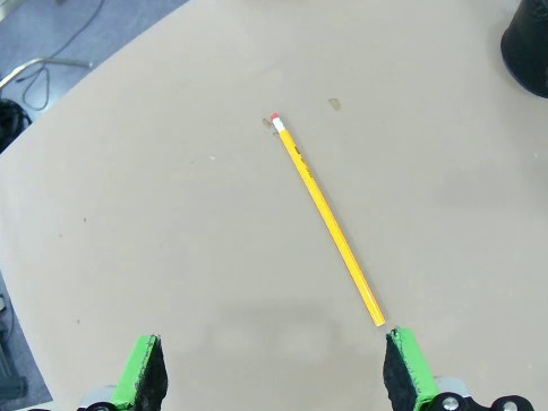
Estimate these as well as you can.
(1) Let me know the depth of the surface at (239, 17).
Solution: 36.6 centimeters
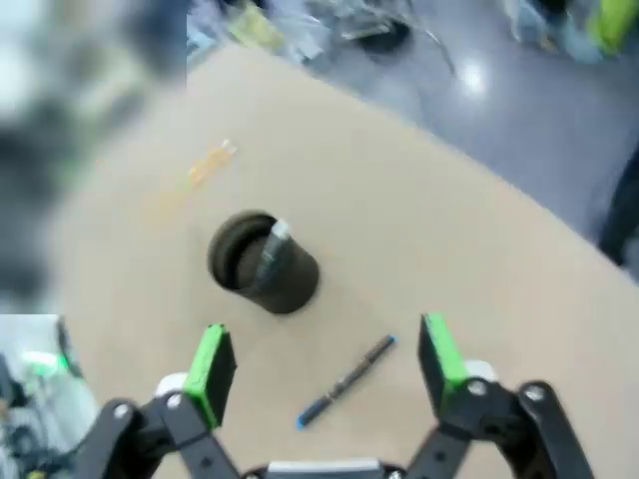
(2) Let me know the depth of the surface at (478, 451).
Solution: 28.3 centimeters
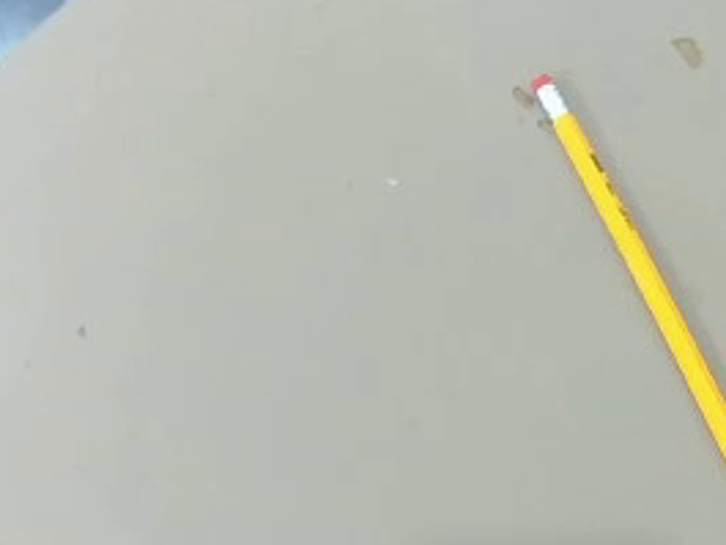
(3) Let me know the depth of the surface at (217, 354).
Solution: 35.7 centimeters
